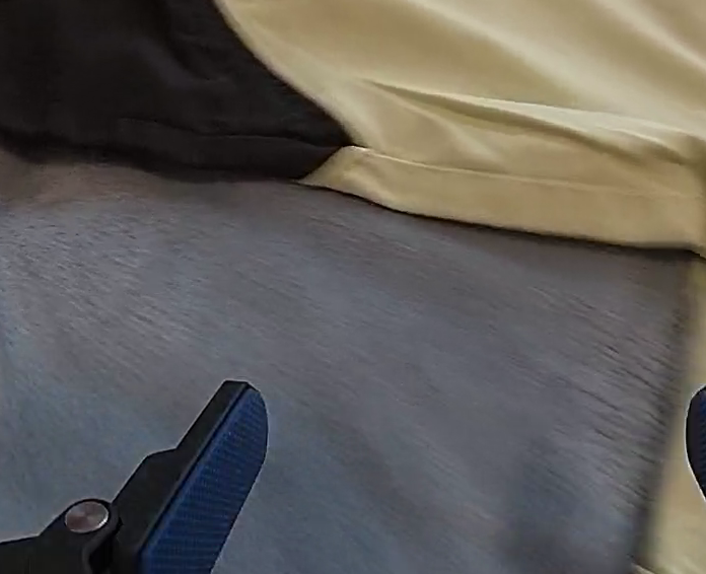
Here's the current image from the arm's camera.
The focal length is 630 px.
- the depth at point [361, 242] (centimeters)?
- I'd say 18.9 cm.
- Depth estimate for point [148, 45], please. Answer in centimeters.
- 20.8 cm from the camera.
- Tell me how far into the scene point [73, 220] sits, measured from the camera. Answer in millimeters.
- I'd estimate 186 mm.
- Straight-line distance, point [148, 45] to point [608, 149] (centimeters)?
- Approximately 16.6 cm.
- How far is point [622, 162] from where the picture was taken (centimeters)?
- Depth: 18.4 cm.
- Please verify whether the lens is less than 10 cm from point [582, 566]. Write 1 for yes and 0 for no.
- 0
